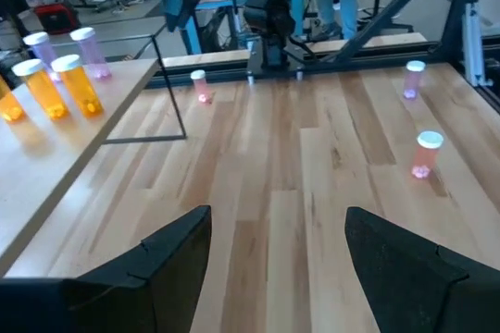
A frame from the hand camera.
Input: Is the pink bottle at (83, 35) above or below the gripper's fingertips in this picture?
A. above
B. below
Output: A
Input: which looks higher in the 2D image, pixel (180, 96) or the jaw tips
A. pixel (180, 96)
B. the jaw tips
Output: A
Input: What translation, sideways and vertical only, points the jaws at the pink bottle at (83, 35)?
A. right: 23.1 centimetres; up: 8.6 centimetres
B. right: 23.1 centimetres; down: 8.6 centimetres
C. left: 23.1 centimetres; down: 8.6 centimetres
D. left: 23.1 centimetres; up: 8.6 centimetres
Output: D
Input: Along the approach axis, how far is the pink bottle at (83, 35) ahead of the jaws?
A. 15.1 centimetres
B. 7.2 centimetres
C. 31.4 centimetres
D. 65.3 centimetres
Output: C
